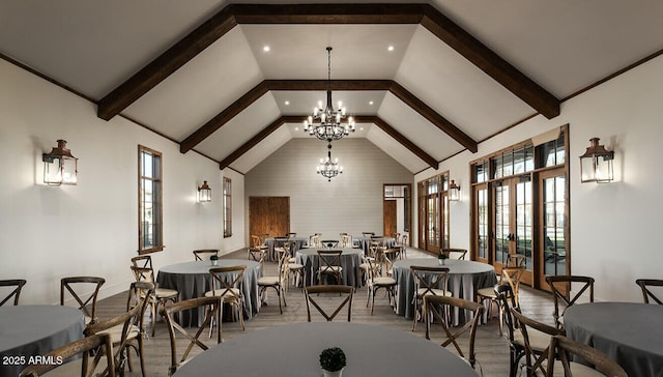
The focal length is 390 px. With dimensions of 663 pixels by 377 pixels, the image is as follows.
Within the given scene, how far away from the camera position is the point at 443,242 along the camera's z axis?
1252cm

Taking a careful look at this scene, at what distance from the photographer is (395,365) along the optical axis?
70.9 inches

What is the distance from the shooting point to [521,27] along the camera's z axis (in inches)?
204

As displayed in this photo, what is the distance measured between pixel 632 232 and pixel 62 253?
7.47 metres

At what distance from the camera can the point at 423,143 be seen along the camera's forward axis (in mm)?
12297

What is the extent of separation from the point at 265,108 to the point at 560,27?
26.2 ft

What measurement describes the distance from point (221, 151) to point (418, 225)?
26.7ft

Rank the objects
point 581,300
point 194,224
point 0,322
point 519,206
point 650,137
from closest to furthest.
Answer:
point 0,322 → point 650,137 → point 581,300 → point 519,206 → point 194,224

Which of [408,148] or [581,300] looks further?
[408,148]

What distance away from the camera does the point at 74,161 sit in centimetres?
563

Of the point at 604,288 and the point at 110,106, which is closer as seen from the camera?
the point at 604,288

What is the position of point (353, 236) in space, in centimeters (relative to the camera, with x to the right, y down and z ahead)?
(88, 190, 1523)

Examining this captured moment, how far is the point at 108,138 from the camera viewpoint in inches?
266

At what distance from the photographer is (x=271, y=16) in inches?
231

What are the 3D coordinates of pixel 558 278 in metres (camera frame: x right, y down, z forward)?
(2.17, 0.85, 3.69)

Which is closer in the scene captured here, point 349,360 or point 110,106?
point 349,360

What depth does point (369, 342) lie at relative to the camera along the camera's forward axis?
6.93 ft

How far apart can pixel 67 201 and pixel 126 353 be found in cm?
327

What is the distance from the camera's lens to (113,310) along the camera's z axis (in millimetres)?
5621

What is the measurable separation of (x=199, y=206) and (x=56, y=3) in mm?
7680

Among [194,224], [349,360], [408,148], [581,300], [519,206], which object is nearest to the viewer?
[349,360]

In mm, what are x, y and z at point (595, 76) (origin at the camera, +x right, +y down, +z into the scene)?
(3499, -1492, 5137)

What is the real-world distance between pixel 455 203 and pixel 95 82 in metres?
9.32
